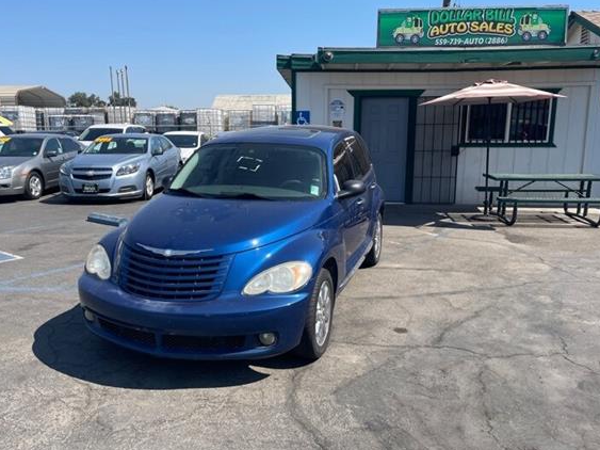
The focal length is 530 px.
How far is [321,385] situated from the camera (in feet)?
12.1

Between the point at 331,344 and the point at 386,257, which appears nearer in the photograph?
the point at 331,344

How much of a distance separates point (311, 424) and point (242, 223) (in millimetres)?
1517

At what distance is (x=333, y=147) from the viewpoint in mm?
5273

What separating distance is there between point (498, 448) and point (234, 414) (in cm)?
156

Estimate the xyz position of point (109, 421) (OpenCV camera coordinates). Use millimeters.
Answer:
(-1162, 1197, 3199)

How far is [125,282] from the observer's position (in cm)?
377

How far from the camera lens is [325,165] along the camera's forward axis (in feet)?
16.3

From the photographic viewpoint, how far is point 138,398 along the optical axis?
11.4 ft

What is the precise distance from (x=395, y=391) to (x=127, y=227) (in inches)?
93.9

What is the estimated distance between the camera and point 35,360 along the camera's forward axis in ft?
13.2

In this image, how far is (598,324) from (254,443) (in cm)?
360

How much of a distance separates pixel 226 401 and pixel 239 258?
3.10 feet

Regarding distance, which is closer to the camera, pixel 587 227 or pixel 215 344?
pixel 215 344

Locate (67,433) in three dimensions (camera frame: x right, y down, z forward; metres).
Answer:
(-1.37, 1.22, 3.08)

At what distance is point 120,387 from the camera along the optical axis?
11.8 feet

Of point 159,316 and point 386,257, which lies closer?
point 159,316

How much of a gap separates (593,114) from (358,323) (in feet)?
30.4

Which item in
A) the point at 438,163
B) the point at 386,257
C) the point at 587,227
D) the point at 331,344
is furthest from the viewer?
the point at 438,163

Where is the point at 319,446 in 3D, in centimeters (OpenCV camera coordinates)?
(11, 125, 299)

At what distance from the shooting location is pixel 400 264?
7032 millimetres

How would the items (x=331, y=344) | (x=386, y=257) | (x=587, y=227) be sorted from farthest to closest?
(x=587, y=227), (x=386, y=257), (x=331, y=344)

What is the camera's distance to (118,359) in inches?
158
